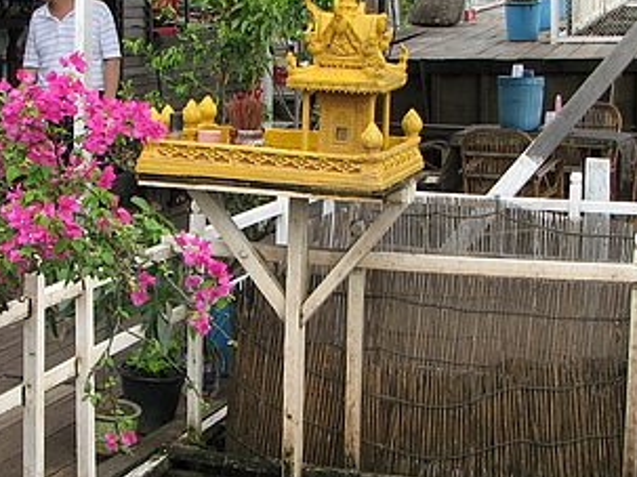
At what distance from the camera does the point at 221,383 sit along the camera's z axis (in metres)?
7.39

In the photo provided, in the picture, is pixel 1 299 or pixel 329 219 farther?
pixel 329 219

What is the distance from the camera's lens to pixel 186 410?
22.8ft

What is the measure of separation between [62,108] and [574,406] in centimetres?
259

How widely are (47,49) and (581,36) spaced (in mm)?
6269

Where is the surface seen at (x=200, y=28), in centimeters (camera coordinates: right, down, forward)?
(-63, -112, 720)

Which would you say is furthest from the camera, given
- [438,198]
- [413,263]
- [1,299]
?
[438,198]

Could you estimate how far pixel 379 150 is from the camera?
5471 mm

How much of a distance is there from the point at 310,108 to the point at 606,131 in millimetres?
4814

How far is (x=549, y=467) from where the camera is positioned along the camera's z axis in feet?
19.6

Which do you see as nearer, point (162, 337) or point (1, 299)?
point (1, 299)

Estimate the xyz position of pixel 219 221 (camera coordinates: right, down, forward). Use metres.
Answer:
(-0.44, -0.08, 6.05)

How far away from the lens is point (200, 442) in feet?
21.4

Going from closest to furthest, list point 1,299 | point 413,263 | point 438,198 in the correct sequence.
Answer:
point 1,299
point 413,263
point 438,198

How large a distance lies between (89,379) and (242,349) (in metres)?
1.17

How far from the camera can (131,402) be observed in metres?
6.50

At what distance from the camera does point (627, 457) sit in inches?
232

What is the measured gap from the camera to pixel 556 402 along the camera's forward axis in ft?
19.5

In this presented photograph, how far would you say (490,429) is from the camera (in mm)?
6024

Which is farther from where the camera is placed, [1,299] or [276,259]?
[276,259]

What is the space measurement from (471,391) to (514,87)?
471 cm

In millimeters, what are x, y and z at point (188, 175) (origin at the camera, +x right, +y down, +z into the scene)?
(-551, -266, 5713)

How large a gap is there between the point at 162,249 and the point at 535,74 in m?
6.20
